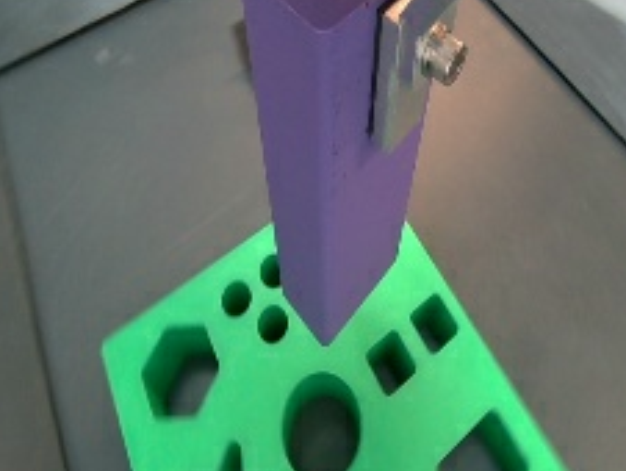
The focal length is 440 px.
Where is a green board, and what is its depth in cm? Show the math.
Location: (411, 422)
Opposite edges: (109, 379), (505, 379)
Span in the image = 505 − 109 = 396 px
Real span ≈ 27.1 cm
Depth = focal length × real span ÷ span in the image = 440 × 27.1 ÷ 396 = 30.1 cm
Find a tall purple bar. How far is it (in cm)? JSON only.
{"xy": [331, 131], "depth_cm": 13.0}
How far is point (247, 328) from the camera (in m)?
0.310
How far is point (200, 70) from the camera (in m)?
0.484
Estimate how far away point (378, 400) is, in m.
0.290
